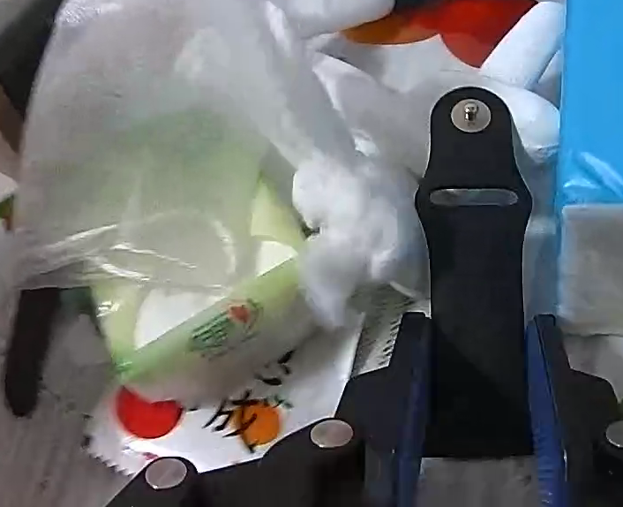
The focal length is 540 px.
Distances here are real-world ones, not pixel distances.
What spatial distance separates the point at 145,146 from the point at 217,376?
6.0cm

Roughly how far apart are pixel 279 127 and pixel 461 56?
0.296 feet

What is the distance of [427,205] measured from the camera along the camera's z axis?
123mm

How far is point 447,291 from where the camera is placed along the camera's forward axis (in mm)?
118

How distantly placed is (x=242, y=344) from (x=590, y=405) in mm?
75

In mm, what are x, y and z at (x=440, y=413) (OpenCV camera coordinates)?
(26, 35, 113)

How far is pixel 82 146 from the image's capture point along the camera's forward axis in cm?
13.9

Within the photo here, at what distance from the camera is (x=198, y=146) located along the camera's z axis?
0.134 metres

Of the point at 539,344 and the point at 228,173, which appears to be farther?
the point at 228,173

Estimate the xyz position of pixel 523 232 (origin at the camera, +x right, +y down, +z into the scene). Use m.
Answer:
(0.048, -0.004, 0.116)

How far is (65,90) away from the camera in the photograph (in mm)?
149

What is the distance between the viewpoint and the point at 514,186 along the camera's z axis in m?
0.119

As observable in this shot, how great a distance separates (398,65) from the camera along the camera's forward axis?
18.8 centimetres

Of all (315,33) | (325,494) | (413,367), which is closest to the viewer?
(325,494)

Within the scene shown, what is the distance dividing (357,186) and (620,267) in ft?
0.189

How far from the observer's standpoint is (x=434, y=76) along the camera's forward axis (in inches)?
6.54

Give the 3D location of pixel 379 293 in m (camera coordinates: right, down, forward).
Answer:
(0.016, 0.010, 0.132)

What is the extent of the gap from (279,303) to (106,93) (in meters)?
0.081

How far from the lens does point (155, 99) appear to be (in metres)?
0.141

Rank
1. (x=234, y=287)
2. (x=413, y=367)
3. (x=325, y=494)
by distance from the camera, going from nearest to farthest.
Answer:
(x=325, y=494)
(x=413, y=367)
(x=234, y=287)

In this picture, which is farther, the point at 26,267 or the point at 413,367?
the point at 26,267

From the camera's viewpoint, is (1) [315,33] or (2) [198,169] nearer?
(2) [198,169]
